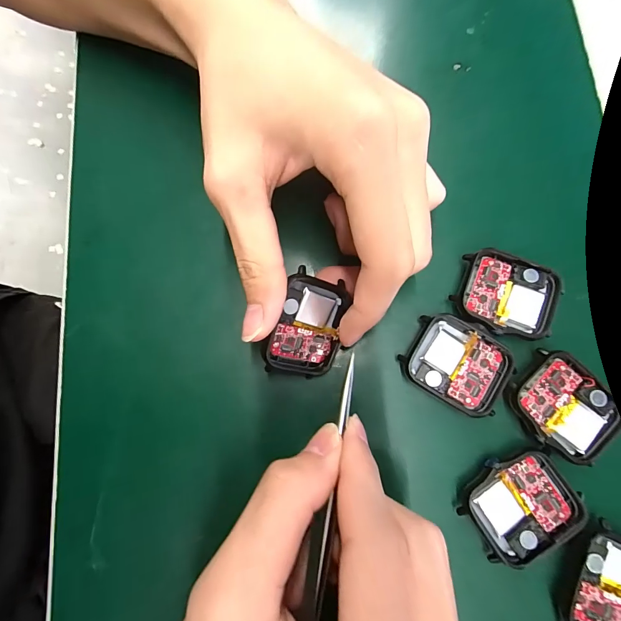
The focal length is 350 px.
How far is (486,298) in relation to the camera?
6.73 inches

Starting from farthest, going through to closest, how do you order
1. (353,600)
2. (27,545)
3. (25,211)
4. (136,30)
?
1. (25,211)
2. (27,545)
3. (136,30)
4. (353,600)

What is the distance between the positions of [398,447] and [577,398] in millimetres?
85

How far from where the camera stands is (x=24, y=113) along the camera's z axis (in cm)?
105.9

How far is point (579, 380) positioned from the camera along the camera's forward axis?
0.536ft

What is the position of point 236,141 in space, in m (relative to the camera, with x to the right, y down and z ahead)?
(-0.028, -0.064, 0.133)

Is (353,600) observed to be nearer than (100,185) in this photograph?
Yes

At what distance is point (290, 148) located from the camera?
0.131m

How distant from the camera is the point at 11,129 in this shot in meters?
1.055

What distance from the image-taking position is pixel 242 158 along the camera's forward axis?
13.4cm

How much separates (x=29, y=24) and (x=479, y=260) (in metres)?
1.644

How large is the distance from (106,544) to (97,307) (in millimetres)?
113

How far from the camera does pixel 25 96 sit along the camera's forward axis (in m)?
1.079

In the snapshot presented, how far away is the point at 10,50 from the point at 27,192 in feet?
1.748

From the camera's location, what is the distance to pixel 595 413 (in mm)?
160

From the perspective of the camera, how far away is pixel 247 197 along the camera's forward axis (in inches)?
5.43

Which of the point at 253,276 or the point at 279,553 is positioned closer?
the point at 279,553

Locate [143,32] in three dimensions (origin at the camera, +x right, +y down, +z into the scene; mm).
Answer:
(-82, -136, 172)

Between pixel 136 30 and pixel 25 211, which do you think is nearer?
pixel 136 30

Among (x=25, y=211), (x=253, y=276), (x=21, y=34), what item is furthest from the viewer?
(x=21, y=34)

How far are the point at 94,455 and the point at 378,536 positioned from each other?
0.141m

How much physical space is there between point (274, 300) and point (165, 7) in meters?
0.133

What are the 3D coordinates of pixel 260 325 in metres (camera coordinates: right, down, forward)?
(-0.020, 0.006, 0.144)
